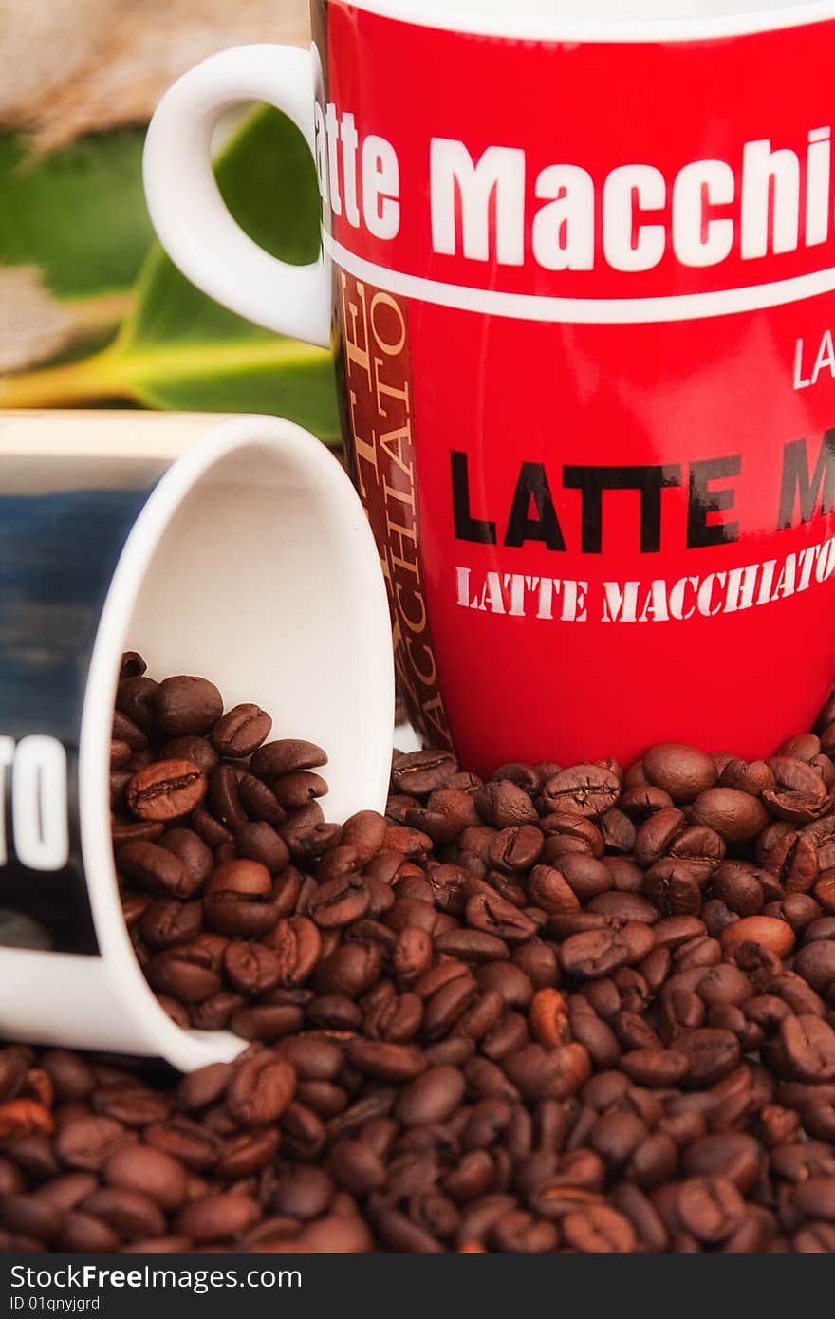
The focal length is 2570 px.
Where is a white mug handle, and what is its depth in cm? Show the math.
Pixel: (205, 206)
Opposite edges: (210, 58), (257, 322)
Size in the image = sqrt((257 - 210)^2 + (322 - 58)^2) = 268 px
True size ≈ 3.8 cm
Distance = focal length * true size / size in the image = 2570 * 3.8 / 268 = 36.4 cm
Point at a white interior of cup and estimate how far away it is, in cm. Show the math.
Pixel: (253, 633)
Opposite edges: (148, 1050), (296, 428)
Size in the image = sqrt((296 - 148)^2 + (1050 - 428)^2) = 639 px
True size ≈ 8.8 cm
Distance = focal length * true size / size in the image = 2570 * 8.8 / 639 = 35.4 cm
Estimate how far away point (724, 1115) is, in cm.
30.1
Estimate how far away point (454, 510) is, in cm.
34.5
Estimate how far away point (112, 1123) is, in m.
0.300
